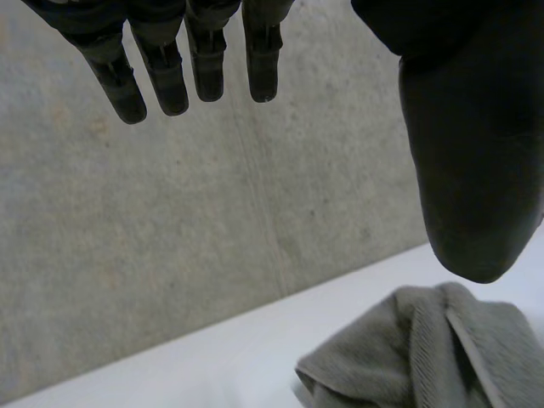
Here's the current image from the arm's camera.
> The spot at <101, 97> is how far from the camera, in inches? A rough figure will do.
roughly 22 in
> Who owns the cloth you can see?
I can't tell from the photo who owns the cloth.
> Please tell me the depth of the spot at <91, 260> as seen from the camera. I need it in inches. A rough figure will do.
roughly 23 in
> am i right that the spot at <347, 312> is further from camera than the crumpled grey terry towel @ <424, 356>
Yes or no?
yes
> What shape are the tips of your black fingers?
The fingertips are rounded.
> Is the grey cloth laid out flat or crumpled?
The grey cloth is crumpled.
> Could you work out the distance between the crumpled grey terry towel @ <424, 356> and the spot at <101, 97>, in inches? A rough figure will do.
roughly 24 in
